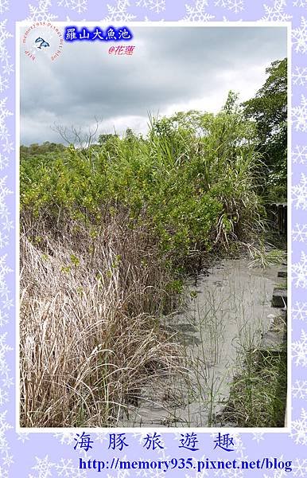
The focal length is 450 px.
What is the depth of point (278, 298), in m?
3.88
